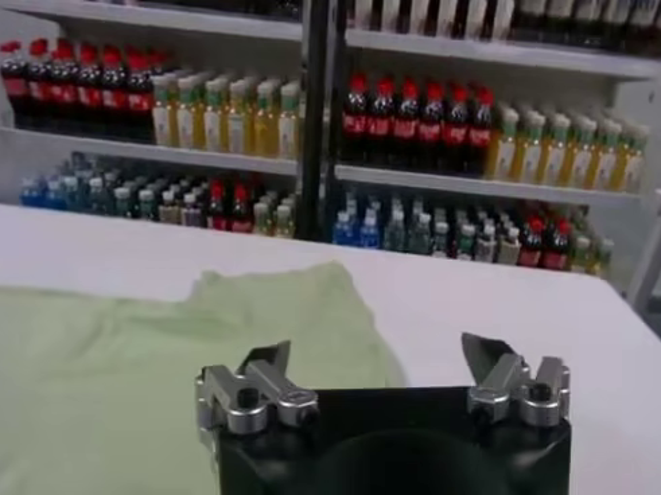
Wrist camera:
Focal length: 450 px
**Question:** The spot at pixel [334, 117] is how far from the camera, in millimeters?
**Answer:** 1207 mm.

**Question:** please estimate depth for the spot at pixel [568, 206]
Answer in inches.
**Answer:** Close to 58 in.

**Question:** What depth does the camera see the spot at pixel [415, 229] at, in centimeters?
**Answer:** Estimated at 131 cm.

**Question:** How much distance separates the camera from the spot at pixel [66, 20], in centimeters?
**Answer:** Approximately 156 cm.

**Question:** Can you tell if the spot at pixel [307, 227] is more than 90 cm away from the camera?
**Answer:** Yes

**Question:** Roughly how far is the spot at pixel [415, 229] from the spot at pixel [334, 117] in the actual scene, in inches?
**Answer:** Around 16 in, point to point.

